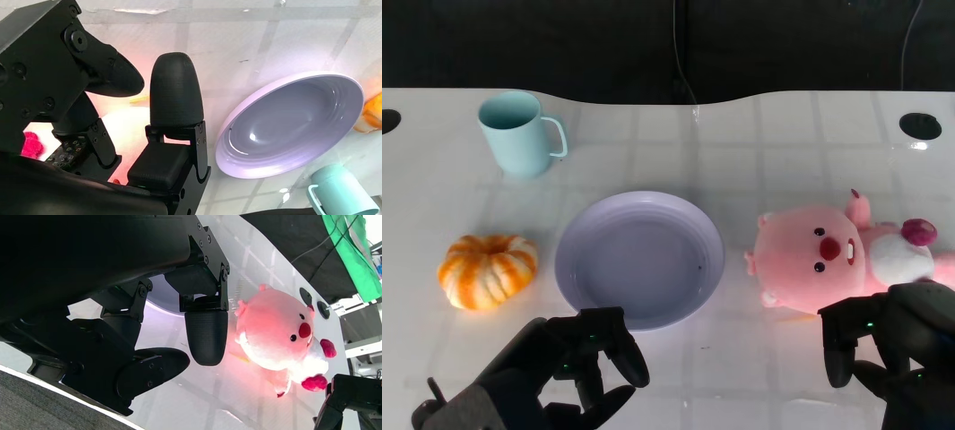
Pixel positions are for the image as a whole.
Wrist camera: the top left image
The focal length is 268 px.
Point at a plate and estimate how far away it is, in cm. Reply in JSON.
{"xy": [335, 87], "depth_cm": 30.9}
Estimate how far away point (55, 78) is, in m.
0.079
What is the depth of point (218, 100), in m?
0.312
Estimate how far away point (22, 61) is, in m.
0.069
